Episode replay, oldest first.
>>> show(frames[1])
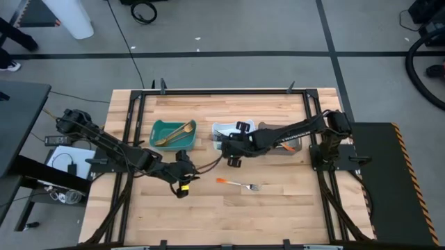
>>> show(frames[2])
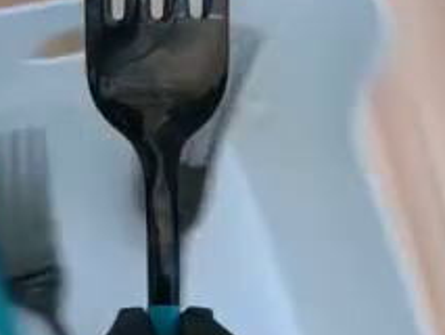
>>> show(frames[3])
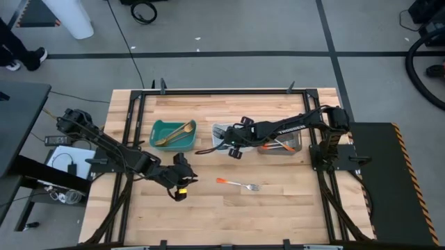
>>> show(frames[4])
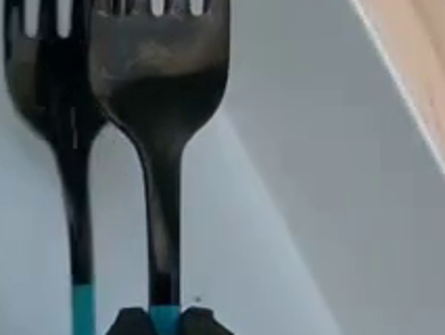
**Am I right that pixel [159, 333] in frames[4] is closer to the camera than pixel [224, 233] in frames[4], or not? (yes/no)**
yes

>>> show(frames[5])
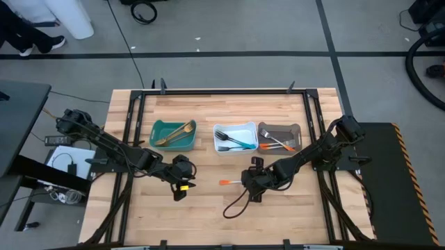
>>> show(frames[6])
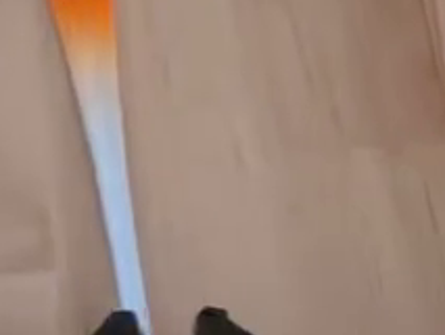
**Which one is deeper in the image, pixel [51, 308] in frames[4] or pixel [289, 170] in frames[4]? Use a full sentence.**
Measured from the camera, the farther of pixel [289, 170] in frames[4] and pixel [51, 308] in frames[4] is pixel [289, 170] in frames[4].

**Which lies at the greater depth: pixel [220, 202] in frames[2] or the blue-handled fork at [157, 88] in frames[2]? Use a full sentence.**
Of pixel [220, 202] in frames[2] and the blue-handled fork at [157, 88] in frames[2], the more remote from the camera is pixel [220, 202] in frames[2].

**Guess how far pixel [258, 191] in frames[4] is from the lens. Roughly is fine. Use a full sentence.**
As far as I can tell, pixel [258, 191] in frames[4] is 18 cm from the camera.

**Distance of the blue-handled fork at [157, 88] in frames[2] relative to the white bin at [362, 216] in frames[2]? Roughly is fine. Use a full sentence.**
The blue-handled fork at [157, 88] in frames[2] lies at a distance from the white bin at [362, 216] in frames[2] of about 13 cm.

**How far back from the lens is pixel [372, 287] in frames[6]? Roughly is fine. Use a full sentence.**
Measured from the camera, pixel [372, 287] in frames[6] is 15 cm away.

